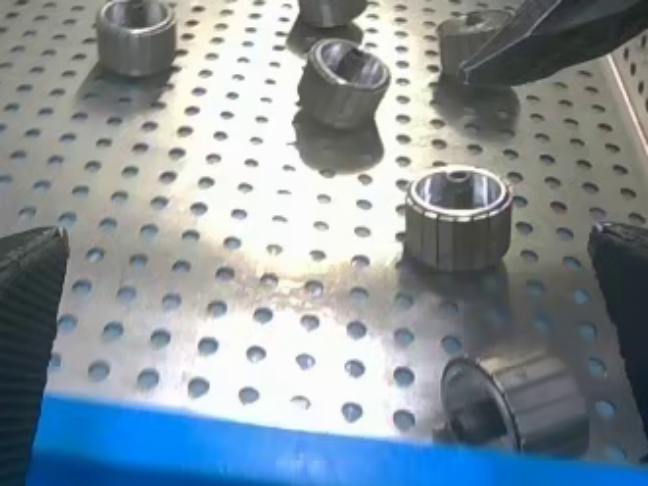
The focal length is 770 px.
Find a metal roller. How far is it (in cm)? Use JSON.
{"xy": [461, 206], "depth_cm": 27.4}
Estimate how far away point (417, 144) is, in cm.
32.1
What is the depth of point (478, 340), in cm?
24.2
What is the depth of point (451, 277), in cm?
26.3
